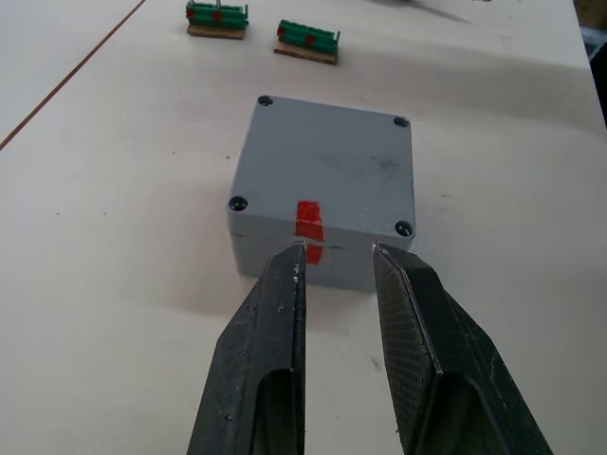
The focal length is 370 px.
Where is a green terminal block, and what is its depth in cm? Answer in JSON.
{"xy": [294, 33], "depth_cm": 28.2}
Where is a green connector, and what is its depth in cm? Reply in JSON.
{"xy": [207, 14], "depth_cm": 28.2}
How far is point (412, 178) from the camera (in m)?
0.16
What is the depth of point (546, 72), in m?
0.32
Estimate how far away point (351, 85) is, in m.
0.28
